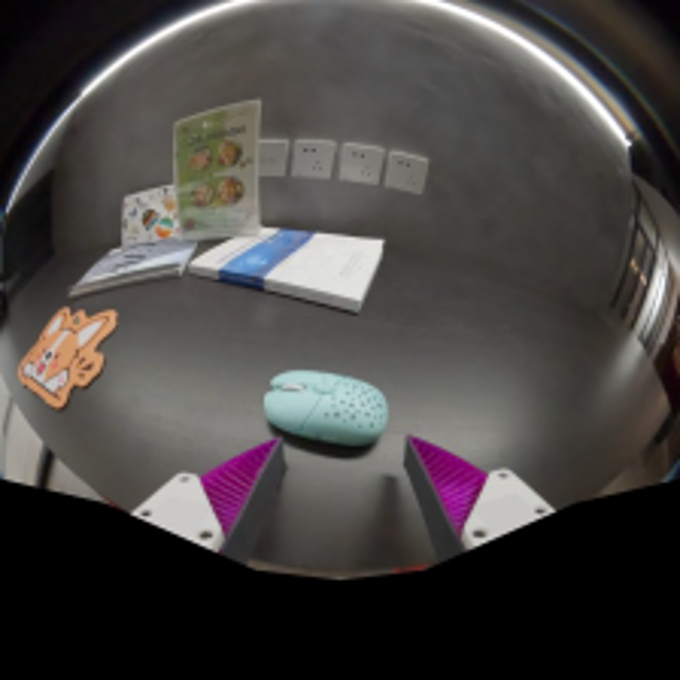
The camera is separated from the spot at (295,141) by 17.6 inches.
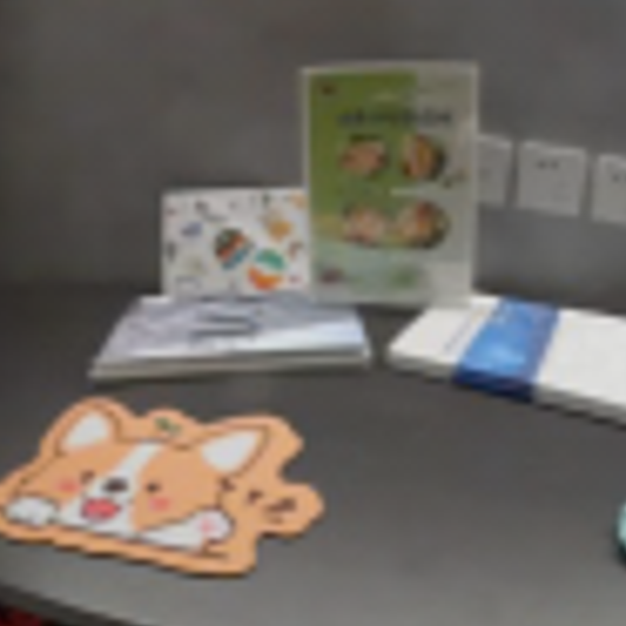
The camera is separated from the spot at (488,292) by 31.4 inches.
